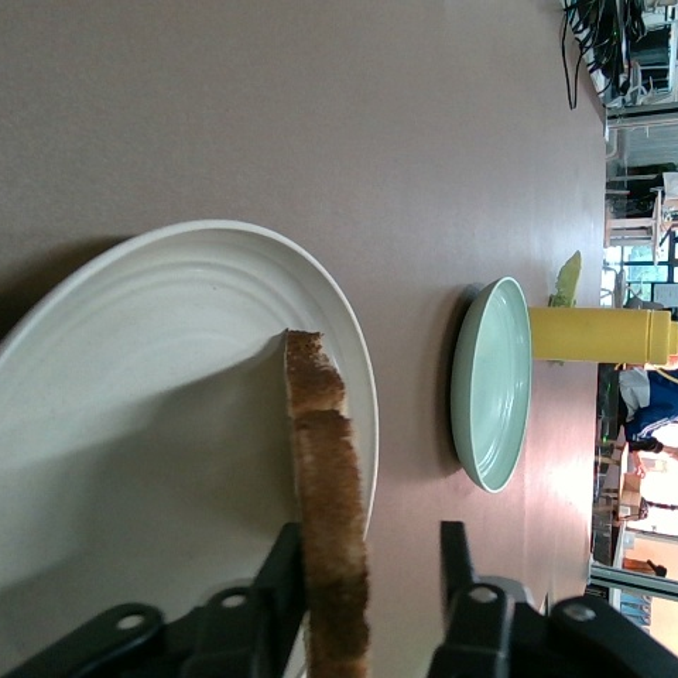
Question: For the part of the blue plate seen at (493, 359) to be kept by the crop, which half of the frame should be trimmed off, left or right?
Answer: left

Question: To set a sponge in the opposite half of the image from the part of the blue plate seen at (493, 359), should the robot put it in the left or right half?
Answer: left

